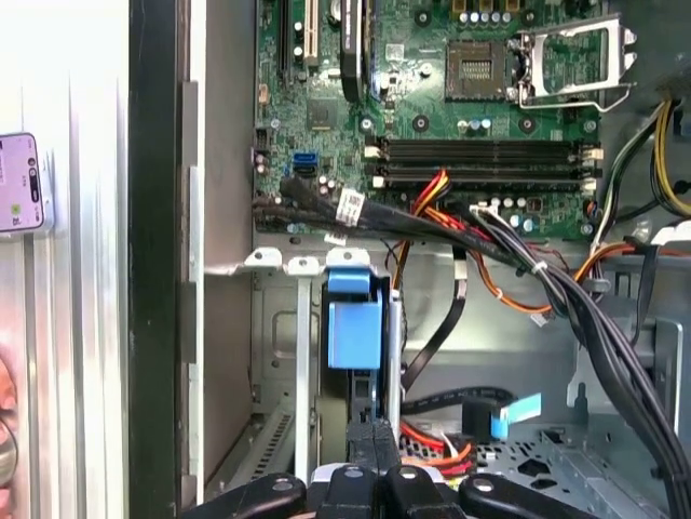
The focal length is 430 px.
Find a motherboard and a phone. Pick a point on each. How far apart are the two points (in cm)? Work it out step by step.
Motherboard: at (432, 64), depth ≈ 30.4 cm
Phone: at (19, 180), depth ≈ 33.1 cm
Gap in the image plane ≈ 32.5 cm
Depth gap = 33.1 − 30.4 = 2.7 cm
Straight-line distance = √(gap in the image plane² + depth gap²) = √(32.5² + 2.7²) = 32.6 cm
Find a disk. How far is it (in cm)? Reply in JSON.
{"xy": [353, 324], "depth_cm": 17.2}
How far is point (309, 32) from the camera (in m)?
0.296
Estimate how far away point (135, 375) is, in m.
0.160
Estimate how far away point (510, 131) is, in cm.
30.2
